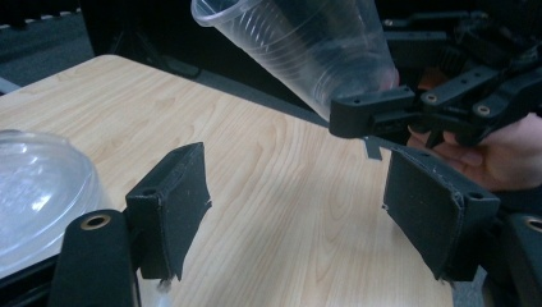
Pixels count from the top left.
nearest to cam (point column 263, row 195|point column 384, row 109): Point column 384, row 109.
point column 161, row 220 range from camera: 68 mm.
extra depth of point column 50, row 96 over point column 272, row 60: 282 mm.
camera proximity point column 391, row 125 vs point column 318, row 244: Point column 391, row 125.
